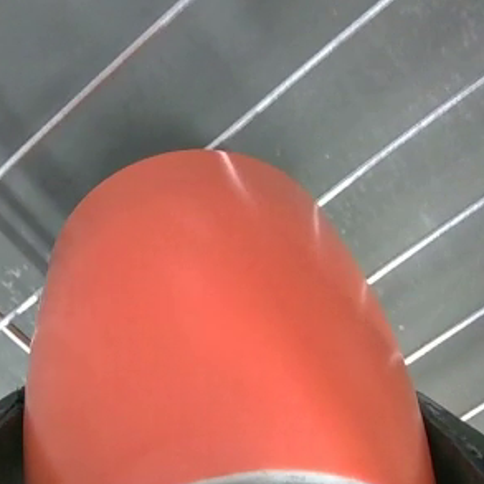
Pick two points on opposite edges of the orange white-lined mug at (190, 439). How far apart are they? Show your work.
Physical size ≈ 6.7 cm
Endpoints: (25, 469), (416, 400)
Size in the image = √((416 − 25)² + (469 − 400)²) = 397 px
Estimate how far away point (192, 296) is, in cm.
10.6
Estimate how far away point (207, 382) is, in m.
0.09
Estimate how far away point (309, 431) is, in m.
0.09
